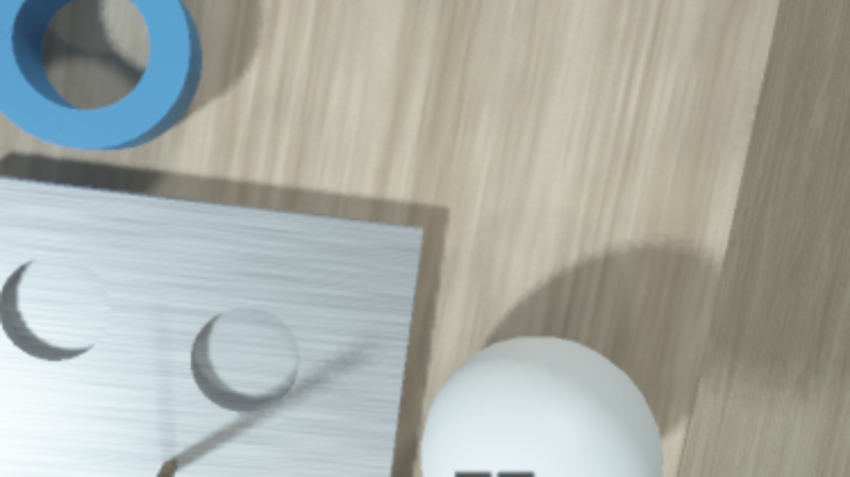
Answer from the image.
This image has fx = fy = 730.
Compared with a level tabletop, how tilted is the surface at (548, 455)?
24°
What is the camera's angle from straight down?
10°
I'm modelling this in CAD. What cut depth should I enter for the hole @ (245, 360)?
0.5 centimetres
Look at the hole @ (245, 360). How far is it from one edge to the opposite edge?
2.9 centimetres
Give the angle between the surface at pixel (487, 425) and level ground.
52°
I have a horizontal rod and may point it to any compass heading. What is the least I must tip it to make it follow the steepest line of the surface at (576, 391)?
50°
